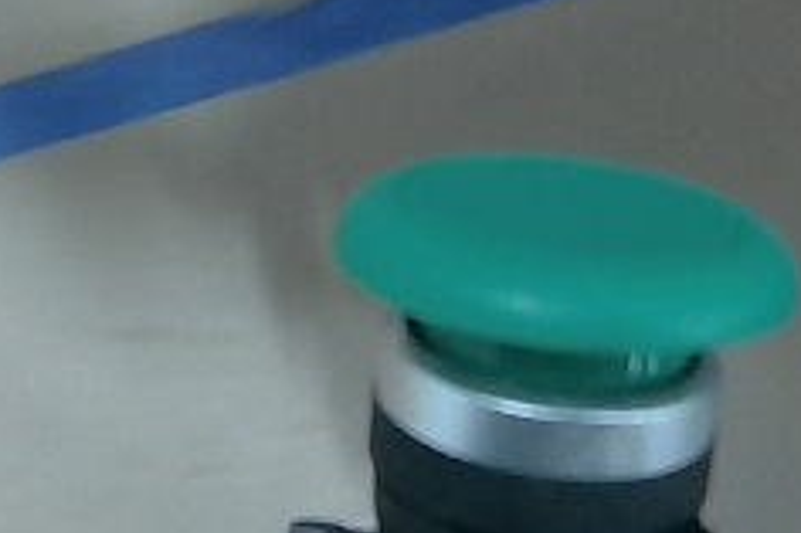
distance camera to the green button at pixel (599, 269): 0.118 meters
